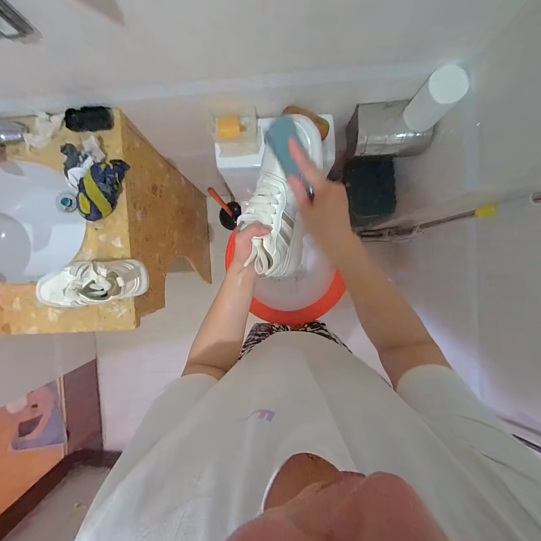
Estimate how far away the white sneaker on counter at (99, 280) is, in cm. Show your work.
Opposite edges: (35, 291), (147, 273)
Real span across the line of sight ~ 27.7 cm
Apparent span = sqrt((147 - 35)**2 + (291 - 273)**2) = 113 px
Focal length ~ 230 px
Depth = focal length * real span / apparent span = 230 * 27.7 / 113 = 56.4 cm
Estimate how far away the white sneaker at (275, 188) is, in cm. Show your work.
Opposite edges: (299, 115), (260, 276)
Real span across the line of sight ~ 26.9 cm
Apparent span = sqrt((299 - 260)**2 + (276 - 115)**2) = 166 px
Depth = focal length * real span / apparent span = 230 * 26.9 / 166 = 37.3 cm
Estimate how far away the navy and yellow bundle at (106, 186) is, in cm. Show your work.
Opposite edges: (110, 159), (88, 221)
Real span across the line of sight ~ 15.9 cm
Apparent span = sqrt((110 - 88)**2 + (221 - 159)**2) = 66 px
Depth = focal length * real span / apparent span = 230 * 15.9 / 66 = 55.4 cm
